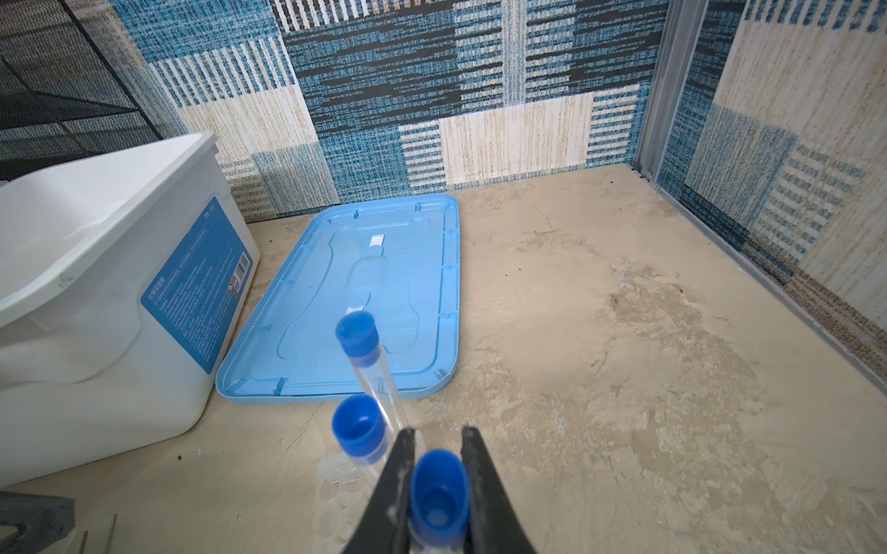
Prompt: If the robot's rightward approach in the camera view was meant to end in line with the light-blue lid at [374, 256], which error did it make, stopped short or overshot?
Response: Overshot

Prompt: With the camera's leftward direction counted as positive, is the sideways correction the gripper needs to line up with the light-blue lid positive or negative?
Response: Positive

